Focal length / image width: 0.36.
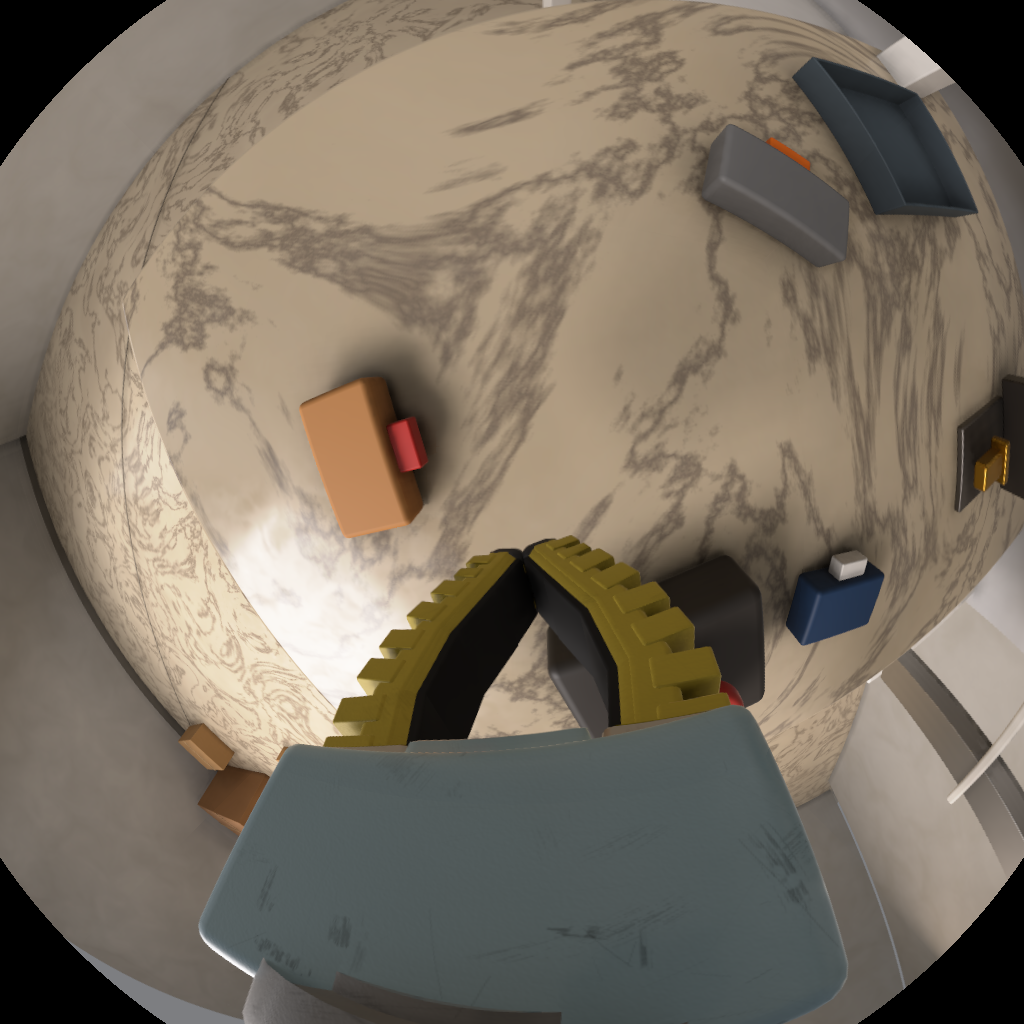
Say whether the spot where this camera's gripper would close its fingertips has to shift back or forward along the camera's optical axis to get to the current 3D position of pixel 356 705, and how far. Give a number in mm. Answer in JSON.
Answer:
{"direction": "back", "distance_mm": 65}

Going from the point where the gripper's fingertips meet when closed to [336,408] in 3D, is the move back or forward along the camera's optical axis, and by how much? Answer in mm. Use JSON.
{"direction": "forward", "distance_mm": 30}

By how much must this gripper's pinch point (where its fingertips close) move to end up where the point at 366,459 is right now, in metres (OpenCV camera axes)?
(-0.080, -0.052, 0.038)

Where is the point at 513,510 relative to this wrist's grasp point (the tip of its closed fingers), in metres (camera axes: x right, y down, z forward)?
(-0.006, -0.026, 0.073)

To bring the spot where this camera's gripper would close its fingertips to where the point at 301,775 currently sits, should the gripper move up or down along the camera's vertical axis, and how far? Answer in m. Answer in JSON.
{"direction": "down", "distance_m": 0.018}

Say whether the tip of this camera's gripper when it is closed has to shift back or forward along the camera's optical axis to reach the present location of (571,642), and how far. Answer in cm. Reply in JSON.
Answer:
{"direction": "back", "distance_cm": 3.0}

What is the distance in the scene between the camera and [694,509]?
0.203 meters

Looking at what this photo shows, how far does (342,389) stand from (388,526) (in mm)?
75

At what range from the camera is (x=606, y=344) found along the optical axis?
0.175 metres

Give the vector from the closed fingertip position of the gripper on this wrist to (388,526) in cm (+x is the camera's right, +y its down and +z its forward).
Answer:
(-7.2, -1.8, 5.1)

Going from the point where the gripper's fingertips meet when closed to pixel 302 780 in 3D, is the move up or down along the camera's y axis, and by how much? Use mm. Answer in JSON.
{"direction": "down", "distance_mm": 18}

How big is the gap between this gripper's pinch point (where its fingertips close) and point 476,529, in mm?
85

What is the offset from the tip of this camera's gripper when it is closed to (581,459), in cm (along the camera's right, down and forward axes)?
(3.0, -5.4, 6.0)

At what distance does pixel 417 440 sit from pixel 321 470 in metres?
0.055

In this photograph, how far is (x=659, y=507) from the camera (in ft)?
0.670

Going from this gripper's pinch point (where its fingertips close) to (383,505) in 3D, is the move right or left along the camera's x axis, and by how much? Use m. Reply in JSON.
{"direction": "left", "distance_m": 0.073}

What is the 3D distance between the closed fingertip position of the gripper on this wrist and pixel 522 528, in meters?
0.078

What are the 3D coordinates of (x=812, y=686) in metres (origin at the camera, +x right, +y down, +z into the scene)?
(0.299, 0.173, 0.256)

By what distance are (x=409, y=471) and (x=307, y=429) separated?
0.201 feet

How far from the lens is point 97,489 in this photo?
1.161m
